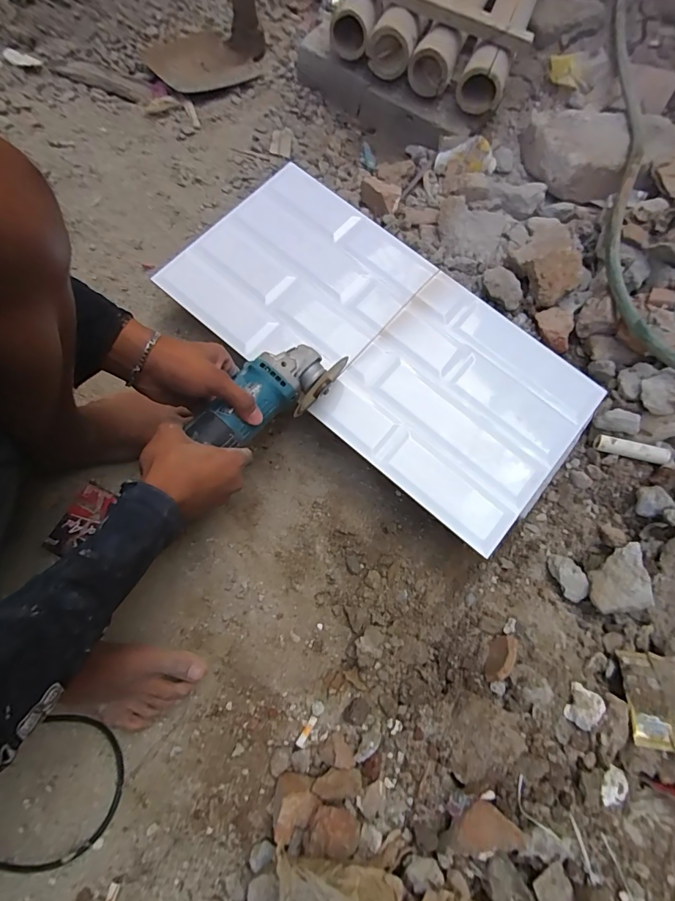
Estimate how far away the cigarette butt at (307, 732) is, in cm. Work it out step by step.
Edge pixels: (313, 715), (297, 749)
True size ≈ 4.6 cm
Size in the image = √((313 - 297)² + (749 - 715)²) = 38 px
Focal length ≈ 420 px
Distance = focal length · true size / size in the image = 420 · 4.6 / 38 = 50.8 cm
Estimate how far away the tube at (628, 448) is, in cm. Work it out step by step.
Edge pixels: (593, 441), (673, 459)
True size ≈ 11.4 cm
Size in the image = √((673 - 593)² + (459 - 441)²) = 82 px
Distance = focal length · true size / size in the image = 420 · 11.4 / 82 = 58.4 cm
